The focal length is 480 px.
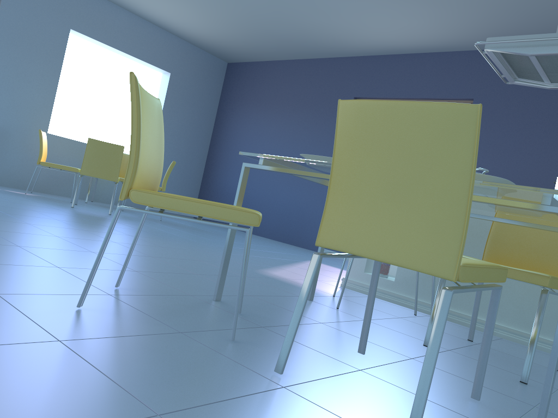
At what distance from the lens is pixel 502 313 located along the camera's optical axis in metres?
2.54

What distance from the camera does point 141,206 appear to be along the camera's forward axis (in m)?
6.85

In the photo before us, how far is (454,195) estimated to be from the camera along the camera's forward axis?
1.03 meters

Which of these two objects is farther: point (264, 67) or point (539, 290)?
point (264, 67)

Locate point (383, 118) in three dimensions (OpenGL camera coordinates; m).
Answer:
(0.24, 0.21, -1.10)

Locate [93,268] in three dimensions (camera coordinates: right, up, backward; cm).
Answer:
(-53, -17, -138)

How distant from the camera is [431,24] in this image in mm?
4729

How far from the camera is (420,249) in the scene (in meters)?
1.06

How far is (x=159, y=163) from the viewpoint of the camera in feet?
5.56

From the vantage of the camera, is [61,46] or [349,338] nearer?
[349,338]

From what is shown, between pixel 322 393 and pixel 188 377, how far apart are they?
317 millimetres

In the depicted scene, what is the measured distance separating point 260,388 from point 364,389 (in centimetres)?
30

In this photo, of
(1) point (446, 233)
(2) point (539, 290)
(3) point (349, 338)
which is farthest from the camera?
(2) point (539, 290)

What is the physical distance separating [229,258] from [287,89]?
5.16 metres

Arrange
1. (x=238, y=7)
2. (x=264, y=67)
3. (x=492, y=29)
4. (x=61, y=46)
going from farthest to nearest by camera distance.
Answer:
(x=264, y=67), (x=61, y=46), (x=238, y=7), (x=492, y=29)

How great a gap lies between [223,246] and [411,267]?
319 cm

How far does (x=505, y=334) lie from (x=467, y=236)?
549 mm

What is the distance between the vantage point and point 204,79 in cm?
731

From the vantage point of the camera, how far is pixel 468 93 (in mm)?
5072

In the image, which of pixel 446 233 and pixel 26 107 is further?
pixel 26 107

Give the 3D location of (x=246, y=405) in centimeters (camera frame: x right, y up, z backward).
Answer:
(-7, -40, -97)

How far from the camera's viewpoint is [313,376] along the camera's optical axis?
1.24 m

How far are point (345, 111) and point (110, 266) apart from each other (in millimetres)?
1391
